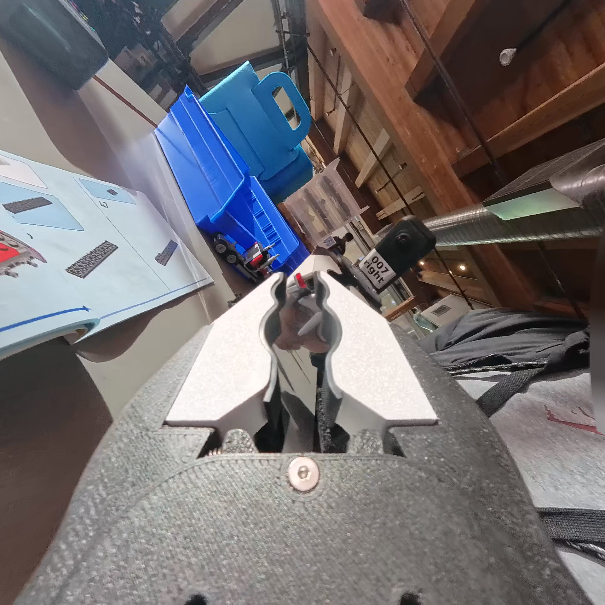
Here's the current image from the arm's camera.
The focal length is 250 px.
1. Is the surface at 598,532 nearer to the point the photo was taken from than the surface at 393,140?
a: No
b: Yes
b
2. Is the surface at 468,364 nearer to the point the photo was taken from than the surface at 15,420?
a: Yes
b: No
b
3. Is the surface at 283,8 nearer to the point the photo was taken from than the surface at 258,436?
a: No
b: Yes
a
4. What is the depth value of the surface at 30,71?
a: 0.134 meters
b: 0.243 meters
b
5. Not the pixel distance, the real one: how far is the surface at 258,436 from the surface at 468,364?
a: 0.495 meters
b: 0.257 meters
b
